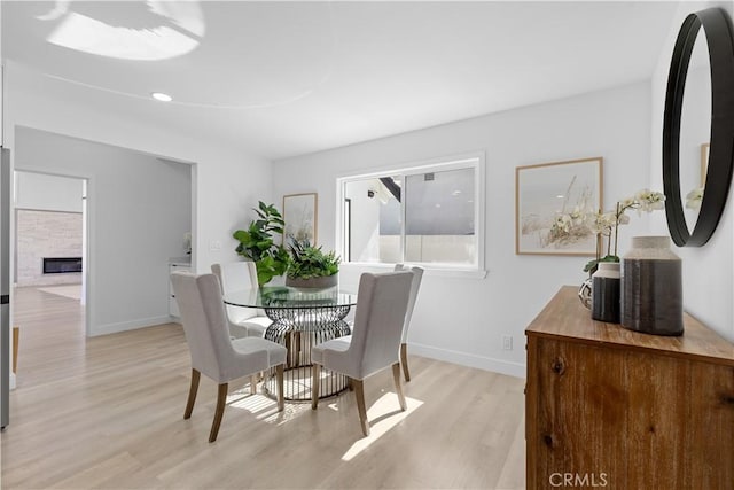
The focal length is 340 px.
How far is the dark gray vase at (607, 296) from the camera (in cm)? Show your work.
Endpoints: (607, 261), (605, 322)
True span: about 19.1 cm
Apparent span = sqrt((607 - 605)^2 + (322 - 261)^2) = 61 px
Distance = focal length * true span / apparent span = 340 * 19.1 / 61 = 106.5 cm
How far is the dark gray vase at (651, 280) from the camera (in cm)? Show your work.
Endpoints: (653, 236), (653, 334)
True span: about 27.1 cm
Apparent span = 334 - 236 = 98 px
Distance = focal length * true span / apparent span = 340 * 27.1 / 98 = 94.0 cm
